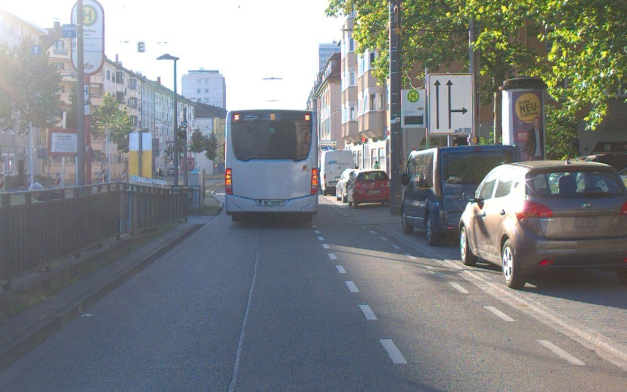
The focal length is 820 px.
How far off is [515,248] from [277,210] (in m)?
11.5

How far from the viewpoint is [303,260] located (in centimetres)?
1414

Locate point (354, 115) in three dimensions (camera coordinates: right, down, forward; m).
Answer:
(3.50, -6.47, 69.07)

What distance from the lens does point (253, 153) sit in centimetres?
2154

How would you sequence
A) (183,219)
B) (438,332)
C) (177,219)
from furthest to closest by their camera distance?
(183,219) → (177,219) → (438,332)

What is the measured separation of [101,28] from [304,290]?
5547mm

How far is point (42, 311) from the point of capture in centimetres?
805

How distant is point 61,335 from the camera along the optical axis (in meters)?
7.56

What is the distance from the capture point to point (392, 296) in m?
10.2

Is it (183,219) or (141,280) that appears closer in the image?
(141,280)

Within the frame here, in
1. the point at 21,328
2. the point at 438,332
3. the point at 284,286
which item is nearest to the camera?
the point at 21,328

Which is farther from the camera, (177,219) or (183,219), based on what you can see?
(183,219)

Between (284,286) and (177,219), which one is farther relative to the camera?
(177,219)

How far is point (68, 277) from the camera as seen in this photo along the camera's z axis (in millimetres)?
9958

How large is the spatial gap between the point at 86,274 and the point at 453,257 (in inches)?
259

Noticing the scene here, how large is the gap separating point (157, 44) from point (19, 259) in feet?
80.7

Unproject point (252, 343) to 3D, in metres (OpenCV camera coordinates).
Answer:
(-0.54, 1.24, 7.28)

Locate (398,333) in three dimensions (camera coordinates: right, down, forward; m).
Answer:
(0.81, 1.26, 7.88)

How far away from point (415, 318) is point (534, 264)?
238cm

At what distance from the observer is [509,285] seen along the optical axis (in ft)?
36.0

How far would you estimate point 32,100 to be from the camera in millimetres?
42706

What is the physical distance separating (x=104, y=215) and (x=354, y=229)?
1010cm

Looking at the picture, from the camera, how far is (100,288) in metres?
9.89
